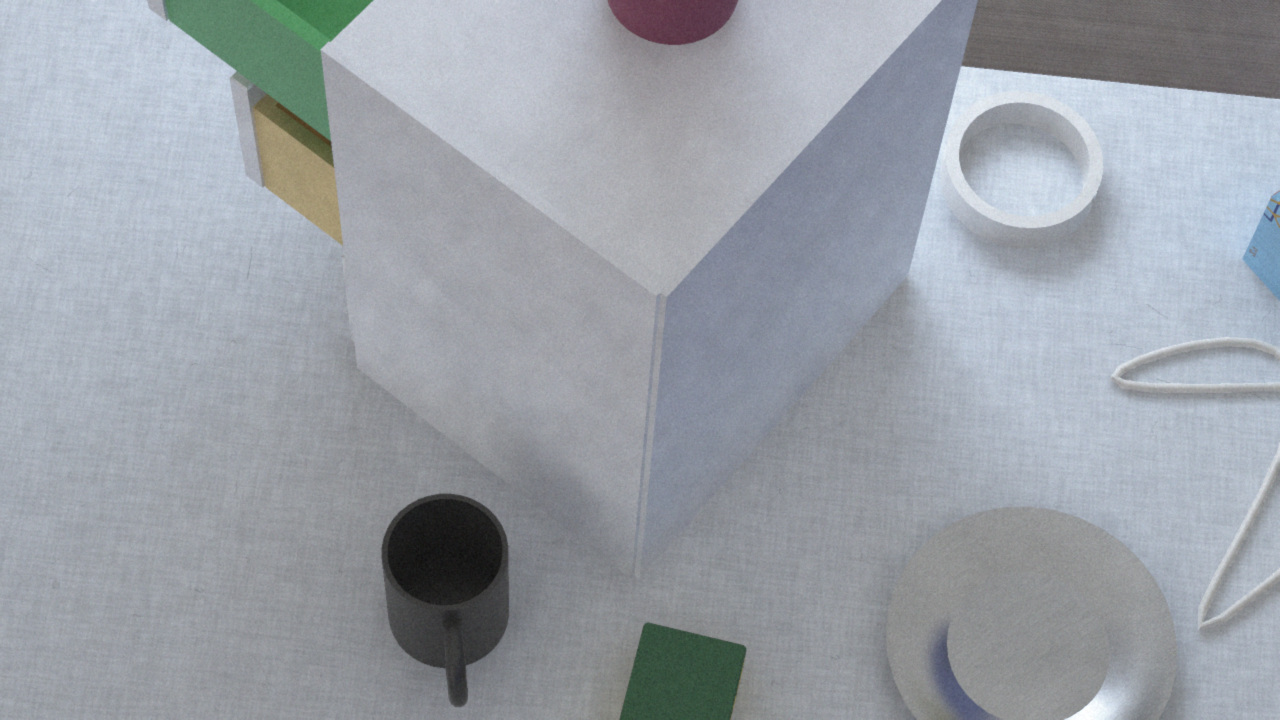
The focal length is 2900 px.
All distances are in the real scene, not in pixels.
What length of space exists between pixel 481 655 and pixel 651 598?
3.85 inches

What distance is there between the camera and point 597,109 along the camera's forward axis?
4.335ft

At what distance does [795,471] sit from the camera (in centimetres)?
160.6

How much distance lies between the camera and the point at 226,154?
168.3 cm

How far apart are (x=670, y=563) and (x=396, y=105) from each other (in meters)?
0.368

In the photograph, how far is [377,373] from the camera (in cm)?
160.9

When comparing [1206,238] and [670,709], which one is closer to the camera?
[670,709]

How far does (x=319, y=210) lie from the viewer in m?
1.515

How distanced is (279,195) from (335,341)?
122 millimetres

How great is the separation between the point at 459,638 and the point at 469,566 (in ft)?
0.318

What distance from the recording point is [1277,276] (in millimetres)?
1651

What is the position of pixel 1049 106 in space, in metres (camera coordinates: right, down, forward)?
(0.238, -0.148, 1.690)

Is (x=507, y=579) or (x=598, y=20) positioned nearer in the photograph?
(x=598, y=20)

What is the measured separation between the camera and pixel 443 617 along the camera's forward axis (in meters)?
1.481

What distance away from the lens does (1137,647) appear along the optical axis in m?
1.556

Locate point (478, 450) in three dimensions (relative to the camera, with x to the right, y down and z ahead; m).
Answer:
(-0.088, 0.050, 1.589)

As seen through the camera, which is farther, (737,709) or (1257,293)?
(1257,293)
